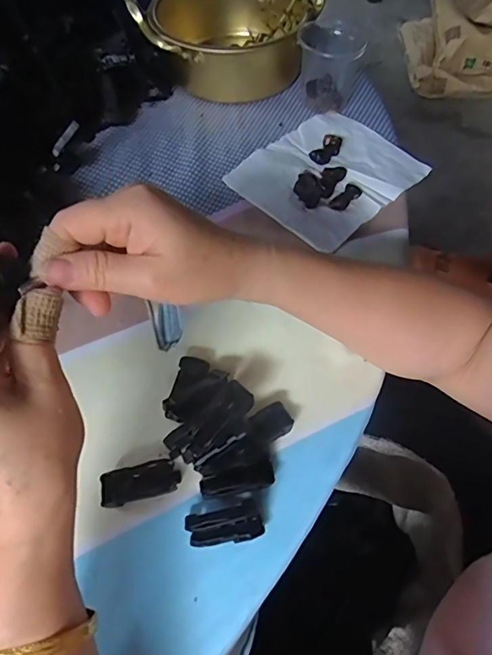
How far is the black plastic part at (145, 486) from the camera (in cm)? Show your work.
Opposite edges: (101, 493), (180, 471)
Physical size ≈ 5.3 cm
Size in the image = √((180 - 101)² + (493 - 471)²) = 82 px
Focal length ≈ 480 px
Distance from the camera = focal length · physical size / size in the image = 480 · 5.3 / 82 = 31.0 cm
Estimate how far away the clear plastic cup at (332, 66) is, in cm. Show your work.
Opposite edges: (332, 20), (332, 110)
Physical size ≈ 9.7 cm
Size in the image = 110 - 20 = 90 px
Distance from the camera = focal length · physical size / size in the image = 480 · 9.7 / 90 = 51.7 cm
